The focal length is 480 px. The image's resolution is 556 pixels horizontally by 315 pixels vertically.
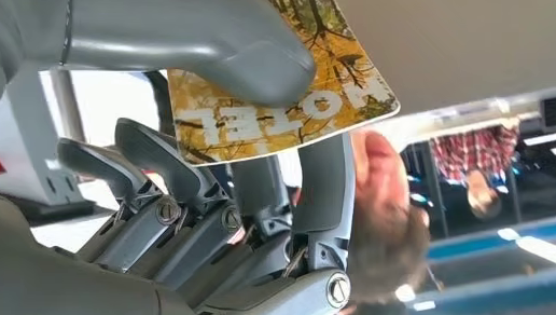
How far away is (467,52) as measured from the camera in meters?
0.448

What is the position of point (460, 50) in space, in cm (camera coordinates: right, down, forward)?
(17.2, -10.0, 44.9)

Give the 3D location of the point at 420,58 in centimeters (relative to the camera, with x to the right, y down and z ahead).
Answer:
(13.4, -9.2, 45.1)

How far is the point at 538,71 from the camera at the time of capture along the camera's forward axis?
0.437 meters

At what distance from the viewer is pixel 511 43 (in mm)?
446

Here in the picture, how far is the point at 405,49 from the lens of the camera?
1.491 ft

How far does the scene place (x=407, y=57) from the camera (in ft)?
1.482

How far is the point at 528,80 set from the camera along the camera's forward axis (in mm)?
436

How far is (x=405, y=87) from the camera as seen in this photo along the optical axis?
0.445 metres

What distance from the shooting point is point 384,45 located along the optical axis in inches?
17.99

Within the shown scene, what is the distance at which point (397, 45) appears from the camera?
0.456 m

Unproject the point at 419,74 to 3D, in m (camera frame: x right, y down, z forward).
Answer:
(0.132, -0.076, 0.447)
